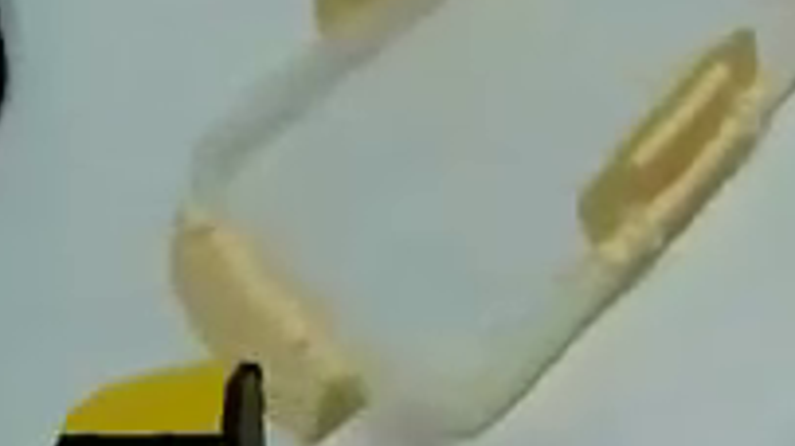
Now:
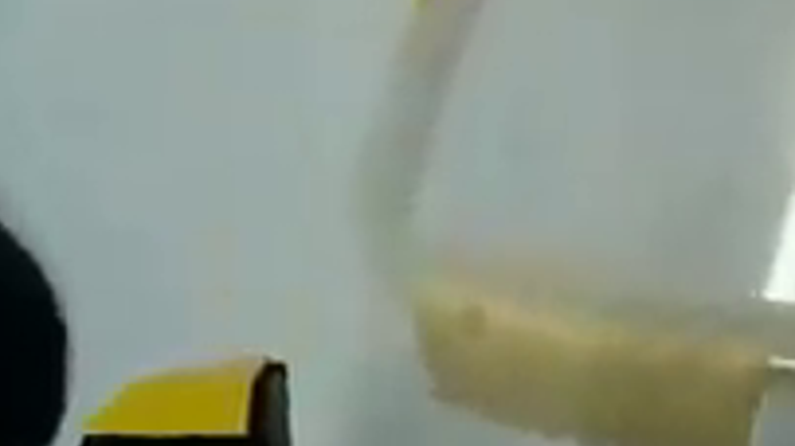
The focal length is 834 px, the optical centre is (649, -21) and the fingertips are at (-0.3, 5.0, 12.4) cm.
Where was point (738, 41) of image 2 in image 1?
[504, 176]
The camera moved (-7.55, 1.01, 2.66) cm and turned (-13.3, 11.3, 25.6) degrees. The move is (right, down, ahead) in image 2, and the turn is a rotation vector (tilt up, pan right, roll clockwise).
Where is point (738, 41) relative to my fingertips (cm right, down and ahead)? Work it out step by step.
In image 1: (504, 176)
Lens distortion: small
Without the rotation = (504, 176) rotated by (13.3, -11.3, -25.6) degrees = (400, 69)
Shift in x = 400 - 738 = -338 px
Pixels from centre = 400 - 649 = -249 px
Depth = (focal length * move right - pixels from centre * move ahead) / shift = (834 * (-7.55) - (-249) * 2.66) / (-338) = (-6296.7 - (-662.34)) / (-338) = -5634.36 / (-338) = 16.7 cm
Right of the camera = (x - centre x) * depth / focal length = (738 - 649) * 16.7 / 834 = 1.8 cm
Down from the camera = (y - centre y) * depth / focal length = (41 - (-21)) * 16.7 / 834 = 1.2 cm
From the fingertips = (right, down, depth) - fingertips = (1.8, 1.2, 16.7) - (-0.3, 5.0, 12.4) = (2.1, -3.8, 4.3) cm
Between the fingers? no
